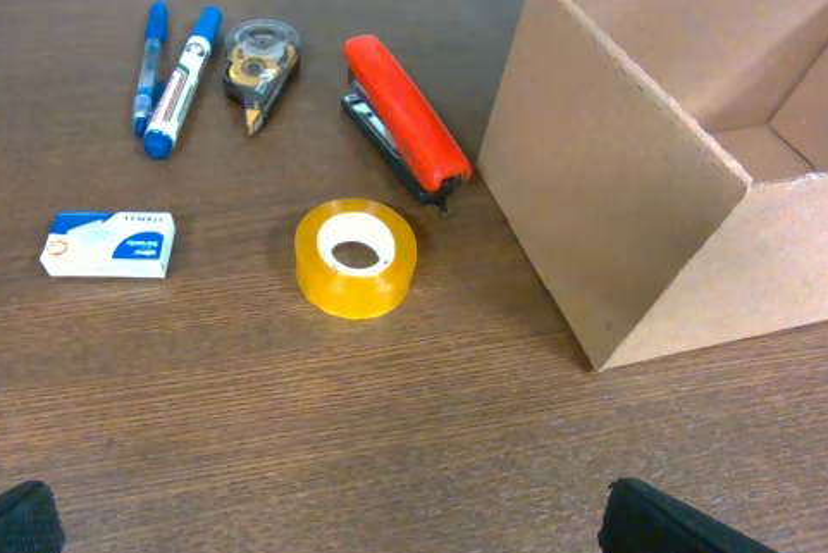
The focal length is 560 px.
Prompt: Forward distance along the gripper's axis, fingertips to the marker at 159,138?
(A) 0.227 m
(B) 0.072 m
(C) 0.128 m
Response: A

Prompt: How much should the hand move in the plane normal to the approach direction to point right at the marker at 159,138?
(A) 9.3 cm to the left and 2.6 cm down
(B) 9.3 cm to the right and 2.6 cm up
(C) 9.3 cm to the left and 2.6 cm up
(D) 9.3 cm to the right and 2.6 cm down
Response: C

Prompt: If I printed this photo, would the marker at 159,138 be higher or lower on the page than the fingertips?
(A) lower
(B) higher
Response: B

